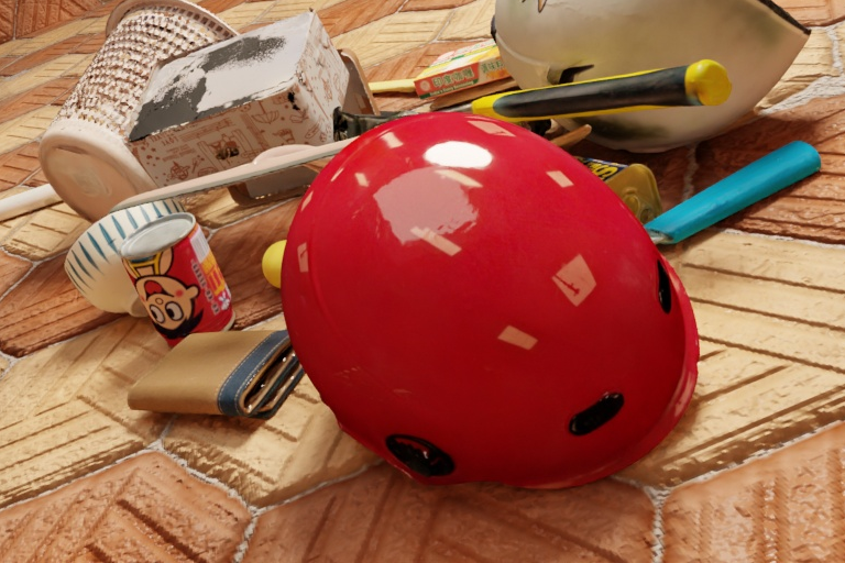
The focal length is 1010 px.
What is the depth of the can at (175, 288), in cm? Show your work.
Opposite edges: (158, 218), (211, 332)
Real size ≈ 10.0 cm
Apparent size = sqrt((211 - 158)^2 + (332 - 218)^2) = 126 px
Distance = focal length * real size / apparent size = 1010 * 10.0 / 126 = 80.2 cm
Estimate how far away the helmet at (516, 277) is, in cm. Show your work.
Opposite edges: (281, 303), (691, 303)
Real size ≈ 22.8 cm
Apparent size = 691 - 281 = 410 px
Distance = focal length * real size / apparent size = 1010 * 22.8 / 410 = 56.2 cm
